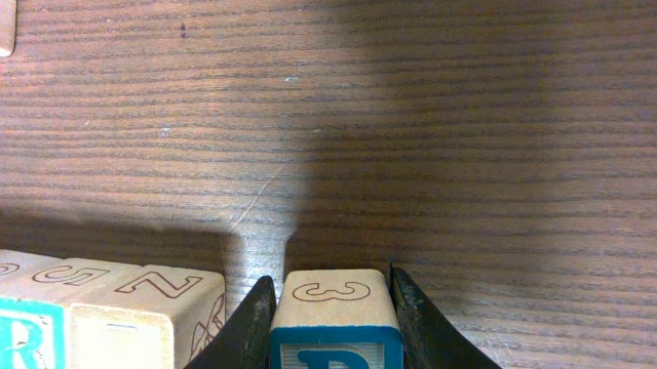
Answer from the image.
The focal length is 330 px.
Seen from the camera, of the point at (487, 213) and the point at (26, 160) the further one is the point at (26, 160).
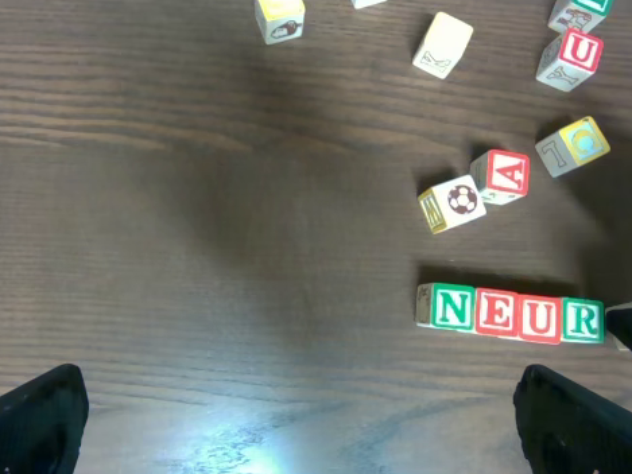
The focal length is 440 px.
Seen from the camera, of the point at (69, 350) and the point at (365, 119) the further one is the point at (365, 119).
